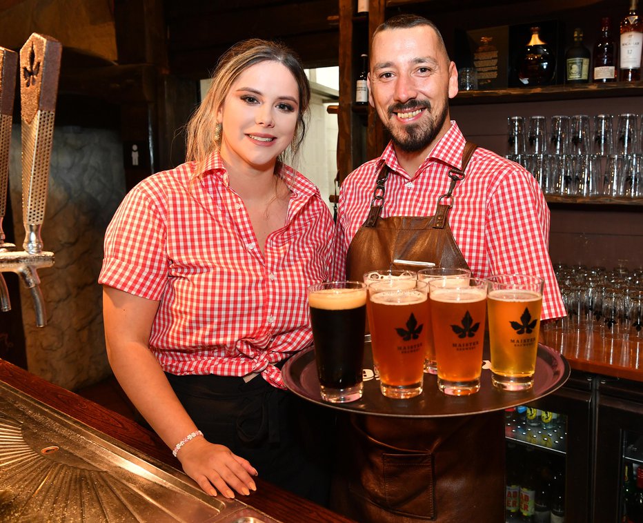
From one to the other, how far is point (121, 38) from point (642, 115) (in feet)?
11.8

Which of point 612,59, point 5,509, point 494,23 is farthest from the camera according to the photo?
point 494,23

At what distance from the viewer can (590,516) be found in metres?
2.42

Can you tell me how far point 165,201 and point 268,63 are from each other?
472 millimetres

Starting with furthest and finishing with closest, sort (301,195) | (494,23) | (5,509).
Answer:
(494,23), (301,195), (5,509)

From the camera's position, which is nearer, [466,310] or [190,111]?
[466,310]

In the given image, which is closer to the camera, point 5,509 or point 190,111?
point 5,509

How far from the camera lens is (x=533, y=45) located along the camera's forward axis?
2947 mm

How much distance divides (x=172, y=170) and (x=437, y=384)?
962mm

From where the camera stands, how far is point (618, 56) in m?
2.96

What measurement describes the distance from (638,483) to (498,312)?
185 centimetres

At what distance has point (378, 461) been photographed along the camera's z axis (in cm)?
160

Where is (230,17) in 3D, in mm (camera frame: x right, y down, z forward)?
(-629, -1691, 4246)

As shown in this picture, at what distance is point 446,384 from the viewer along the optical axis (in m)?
1.12

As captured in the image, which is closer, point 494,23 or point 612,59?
point 612,59

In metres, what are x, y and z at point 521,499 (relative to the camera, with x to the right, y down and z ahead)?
(0.90, 1.08, 2.77)

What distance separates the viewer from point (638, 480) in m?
2.47

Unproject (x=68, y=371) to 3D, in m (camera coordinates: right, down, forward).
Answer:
(-2.03, 0.88, 4.92)

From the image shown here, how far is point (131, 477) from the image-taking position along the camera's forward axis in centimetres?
116

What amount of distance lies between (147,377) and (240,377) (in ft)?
0.85

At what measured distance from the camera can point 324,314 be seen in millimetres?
1107

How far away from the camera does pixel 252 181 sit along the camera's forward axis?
69.7 inches

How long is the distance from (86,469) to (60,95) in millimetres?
4101
